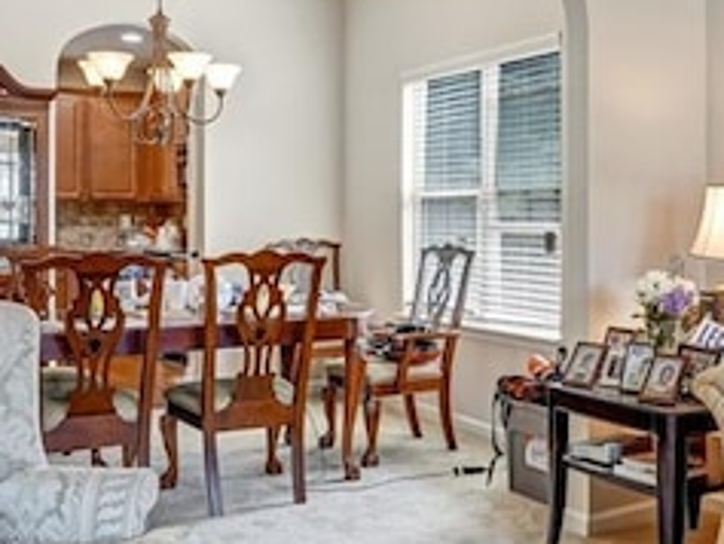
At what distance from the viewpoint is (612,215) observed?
12.4ft

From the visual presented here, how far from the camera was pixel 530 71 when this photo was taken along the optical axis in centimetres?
524

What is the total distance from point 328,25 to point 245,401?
11.4 feet

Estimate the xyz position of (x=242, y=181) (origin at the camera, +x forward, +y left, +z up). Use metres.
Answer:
(6.88, 0.74, 0.60)

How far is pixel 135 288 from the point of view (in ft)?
16.0

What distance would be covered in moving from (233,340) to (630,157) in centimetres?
182

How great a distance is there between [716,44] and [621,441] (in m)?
1.62

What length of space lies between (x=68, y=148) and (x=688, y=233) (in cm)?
460

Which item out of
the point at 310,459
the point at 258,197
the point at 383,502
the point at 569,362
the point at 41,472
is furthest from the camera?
the point at 258,197

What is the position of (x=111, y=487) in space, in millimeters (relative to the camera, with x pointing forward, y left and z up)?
(2435, 539, -476)

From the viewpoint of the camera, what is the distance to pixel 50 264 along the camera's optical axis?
3932mm

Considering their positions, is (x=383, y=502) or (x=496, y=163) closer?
(x=383, y=502)

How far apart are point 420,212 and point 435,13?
3.98 feet

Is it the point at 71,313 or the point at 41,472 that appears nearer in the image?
the point at 41,472

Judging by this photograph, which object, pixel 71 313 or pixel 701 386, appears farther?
pixel 71 313

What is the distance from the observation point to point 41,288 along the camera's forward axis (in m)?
4.47

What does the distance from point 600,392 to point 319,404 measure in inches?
109

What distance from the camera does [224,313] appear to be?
14.9 feet

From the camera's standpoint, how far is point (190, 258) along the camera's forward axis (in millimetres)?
6537

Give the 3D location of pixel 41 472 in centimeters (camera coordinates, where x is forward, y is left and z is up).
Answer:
(248, 70, -45)

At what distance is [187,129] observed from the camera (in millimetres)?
6797

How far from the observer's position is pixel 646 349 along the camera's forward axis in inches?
124

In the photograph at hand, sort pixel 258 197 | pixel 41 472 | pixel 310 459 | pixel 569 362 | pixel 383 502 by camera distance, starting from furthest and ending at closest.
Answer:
pixel 258 197 > pixel 310 459 > pixel 383 502 > pixel 569 362 > pixel 41 472
